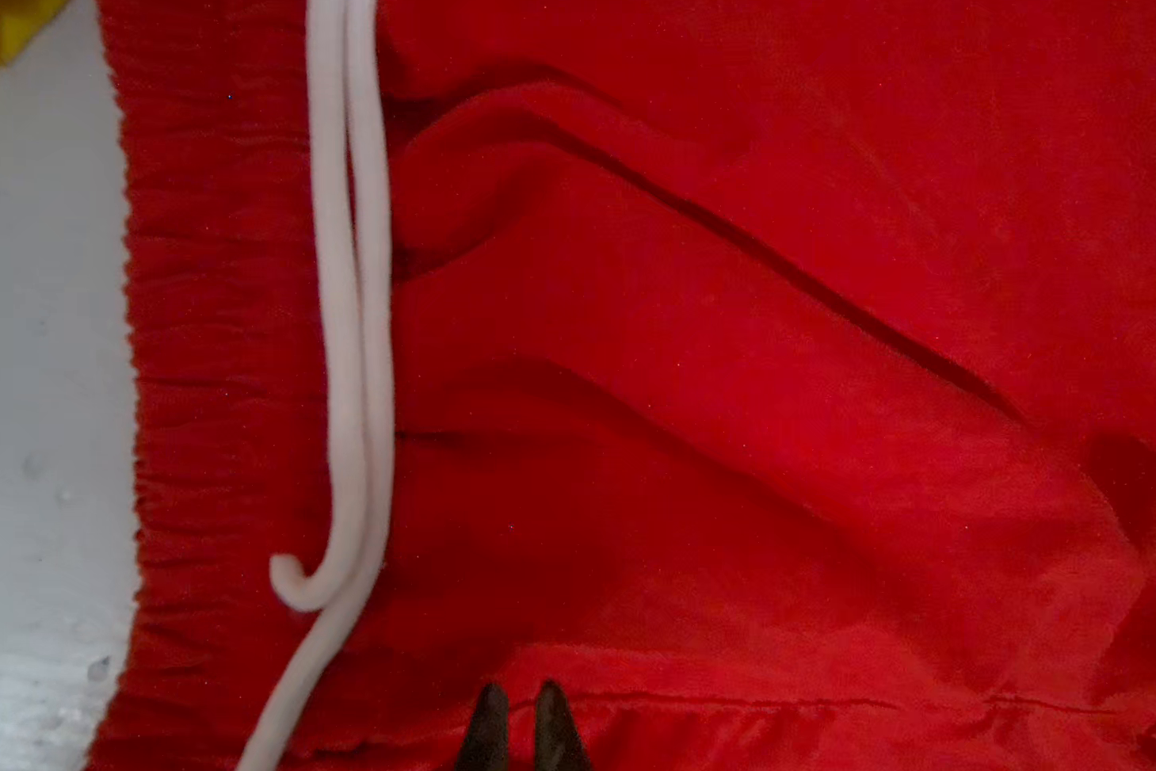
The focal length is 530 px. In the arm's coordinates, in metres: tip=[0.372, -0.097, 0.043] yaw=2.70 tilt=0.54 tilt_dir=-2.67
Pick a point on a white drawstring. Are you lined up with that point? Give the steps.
White drawstring: at (352, 267)
Where the gripper would land: (489, 670)
Error right in the picture ~ -0.024 m
Error up in the picture ~ 0.073 m
Picture right, in the arm's axes = (cos(yaw), sin(yaw)) = (cos(2.70), sin(2.70)) = (-0.904, 0.427)
Picture up, in the arm's axes = (-sin(yaw), cos(yaw)) = (-0.427, -0.904)
Move = error right * picture right + error up * picture up = -0.024 * (-0.904, 0.427) + 0.073 * (-0.427, -0.904) = (-0.009, -0.076) m
Target = tip + move = (0.372, -0.097) + (-0.009, -0.076) = (0.363, -0.173) m
Length of the move = sqrt((-0.009)**2 + (-0.076)**2) = 0.077 m
Lined up (within 0.02 m)? 0.077 >= 0.02, so no
